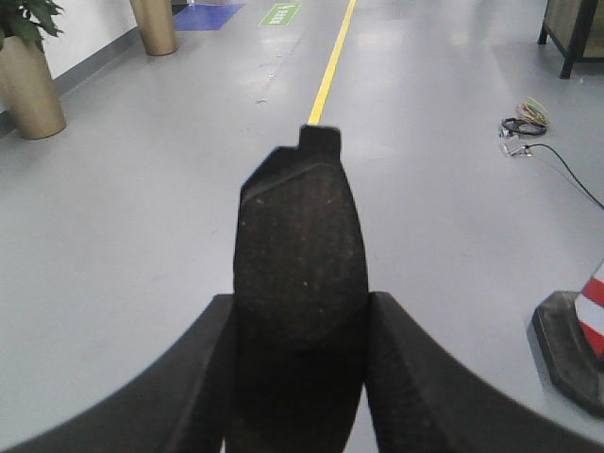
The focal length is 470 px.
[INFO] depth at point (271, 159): 12.2 cm
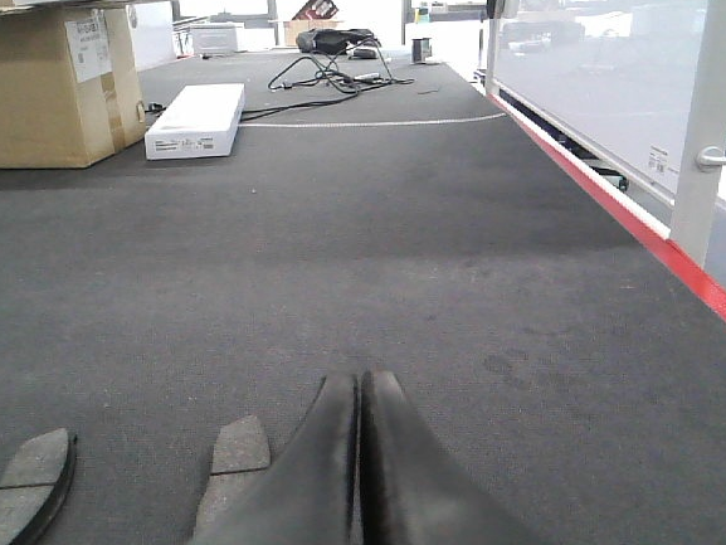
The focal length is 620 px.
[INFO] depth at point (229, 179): 94.7 cm
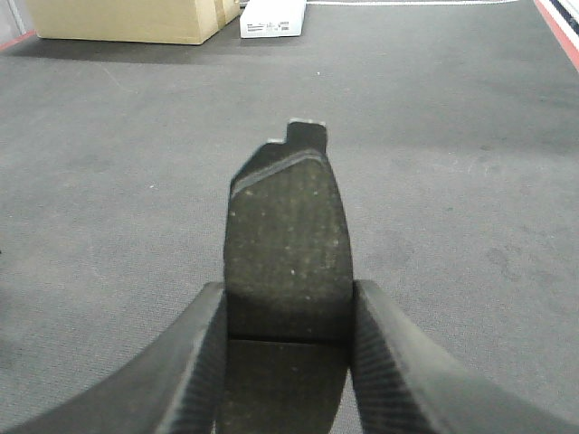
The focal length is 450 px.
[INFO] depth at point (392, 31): 103.0 cm
